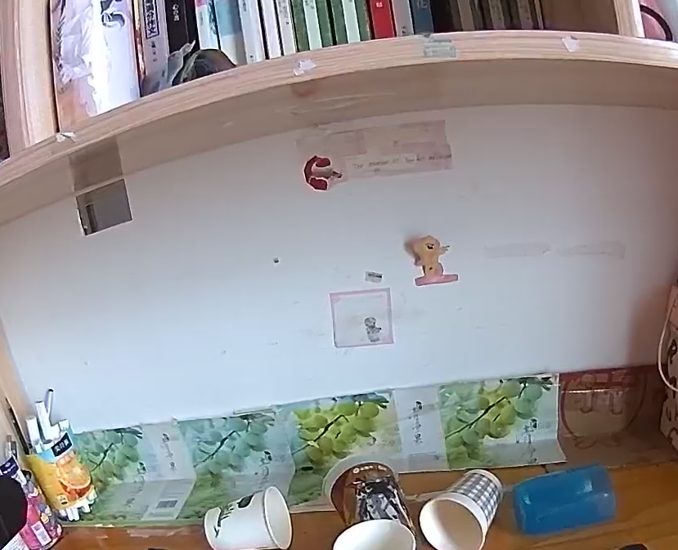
Depth comparison of the point at (361, 340) and the point at (594, 480): the farther is the point at (361, 340).
The depth of the point at (403, 296) is 23.6 inches.
distance from the point at (594, 480) to the point at (398, 199) is roughly 14.8 inches
